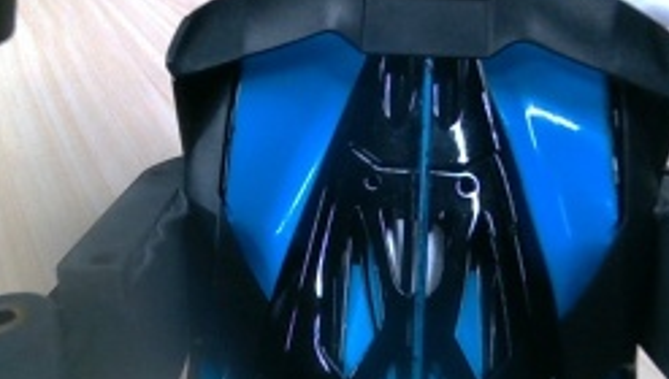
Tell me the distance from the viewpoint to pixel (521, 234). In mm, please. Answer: About 77 millimeters.
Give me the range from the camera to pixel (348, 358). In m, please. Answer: Estimated at 0.080 meters.
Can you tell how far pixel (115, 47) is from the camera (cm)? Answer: Estimated at 35.5 centimeters.
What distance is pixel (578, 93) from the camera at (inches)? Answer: It's roughly 3.0 inches from the lens.
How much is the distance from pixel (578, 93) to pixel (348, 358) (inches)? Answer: Around 1.8 inches, point to point.
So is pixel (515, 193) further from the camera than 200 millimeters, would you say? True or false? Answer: false
